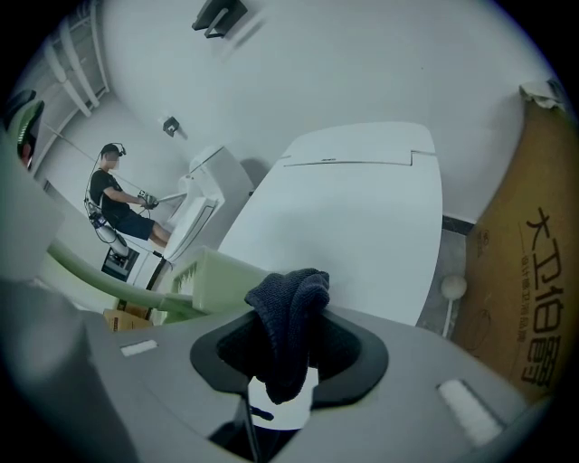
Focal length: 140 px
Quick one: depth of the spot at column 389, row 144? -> I'd estimate 21.1 centimeters.
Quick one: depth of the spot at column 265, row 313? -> I'd estimate 8.1 centimeters.
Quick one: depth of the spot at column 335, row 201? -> I'd estimate 21.2 centimeters.
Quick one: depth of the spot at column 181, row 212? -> I'd estimate 133.3 centimeters.
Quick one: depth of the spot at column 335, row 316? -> I'd estimate 7.7 centimeters.
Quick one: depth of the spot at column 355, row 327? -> I'd estimate 6.2 centimeters.
